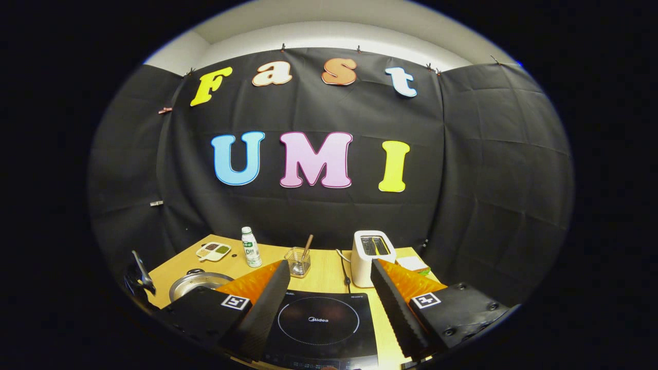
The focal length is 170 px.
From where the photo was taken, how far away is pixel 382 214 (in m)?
0.900

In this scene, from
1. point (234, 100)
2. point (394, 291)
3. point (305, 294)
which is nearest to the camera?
point (394, 291)

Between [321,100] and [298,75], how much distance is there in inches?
10.12

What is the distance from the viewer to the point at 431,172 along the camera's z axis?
0.869 m

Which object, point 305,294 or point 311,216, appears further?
point 311,216

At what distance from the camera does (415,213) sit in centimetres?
90.5

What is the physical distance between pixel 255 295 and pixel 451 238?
1068mm

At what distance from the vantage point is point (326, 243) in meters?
0.924

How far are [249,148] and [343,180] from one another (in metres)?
0.558

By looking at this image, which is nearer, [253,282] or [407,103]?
[253,282]

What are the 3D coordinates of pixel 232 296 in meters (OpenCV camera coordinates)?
(-0.058, 0.072, 0.064)

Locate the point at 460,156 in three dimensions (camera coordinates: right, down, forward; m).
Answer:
(0.777, -0.219, 0.740)

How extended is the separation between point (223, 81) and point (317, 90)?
681 mm

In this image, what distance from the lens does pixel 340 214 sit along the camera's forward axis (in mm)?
897

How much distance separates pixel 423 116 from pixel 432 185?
1.617ft

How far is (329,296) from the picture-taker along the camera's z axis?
0.399 m

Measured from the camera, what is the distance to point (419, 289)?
0.251 ft

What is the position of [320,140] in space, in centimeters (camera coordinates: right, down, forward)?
(-4.8, -29.3, 82.7)

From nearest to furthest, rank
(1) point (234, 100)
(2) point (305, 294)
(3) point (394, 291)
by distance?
(3) point (394, 291), (2) point (305, 294), (1) point (234, 100)

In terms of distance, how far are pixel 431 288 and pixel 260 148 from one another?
928 mm

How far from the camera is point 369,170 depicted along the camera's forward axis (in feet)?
2.822

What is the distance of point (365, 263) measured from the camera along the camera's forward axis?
446 millimetres

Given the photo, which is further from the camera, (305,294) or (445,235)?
(445,235)
